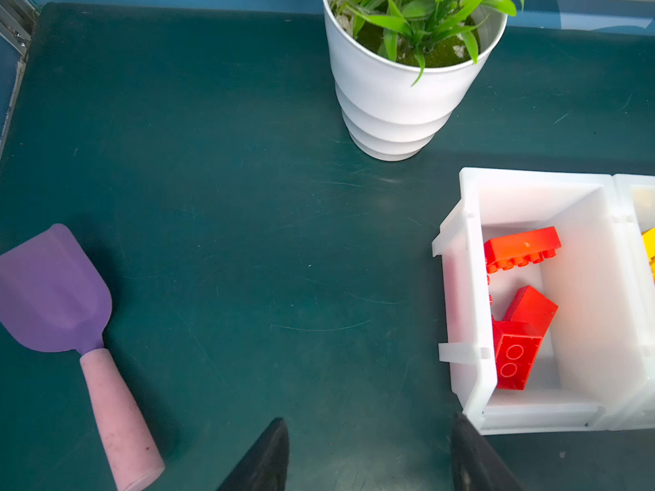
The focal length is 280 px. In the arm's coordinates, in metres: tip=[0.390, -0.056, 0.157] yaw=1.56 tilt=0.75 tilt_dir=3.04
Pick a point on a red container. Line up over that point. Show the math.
Red container: at (469, 296)
Going straight down, the gripper lands at: (350, 382)
Offset right in the image ≈ 0.076 m
Offset up in the image ≈ 0.055 m
Image right, in the arm's axes = (cos(yaw), sin(yaw)) = (cos(1.56), sin(1.56)) = (0.011, 1.000)
Image up, in the arm's axes = (-sin(yaw), cos(yaw)) = (-1.000, 0.011)
Move = offset right × image right + offset up × image up = 0.076 × (0.011, 1.000) + 0.055 × (-1.000, 0.011) = (-0.054, 0.077) m
Goal = tip + move = (0.390, -0.056) + (-0.054, 0.077) = (0.336, 0.021) m
Distance to move = √((-0.054)² + 0.077²) = 0.094 m
Lined up already (within 0.02 m)? 0.094 ≥ 0.02, so no
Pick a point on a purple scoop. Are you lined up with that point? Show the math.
Purple scoop: at (48, 296)
Going straight down, the gripper lands at: (350, 382)
Offset right in the image ≈ -0.239 m
Offset up in the image ≈ 0.065 m
Image right, in the arm's axes = (cos(yaw), sin(yaw)) = (cos(1.56), sin(1.56)) = (0.011, 1.000)
Image up, in the arm's axes = (-sin(yaw), cos(yaw)) = (-1.000, 0.011)
Move = offset right × image right + offset up × image up = -0.239 × (0.011, 1.000) + 0.065 × (-1.000, 0.011) = (-0.068, -0.238) m
Goal = tip + move = (0.390, -0.056) + (-0.068, -0.238) = (0.322, -0.294) m
Distance to move = √((-0.068)² + (-0.238)²) = 0.248 m
Lined up (within 0.02 m)? 0.248 ≥ 0.02, so no
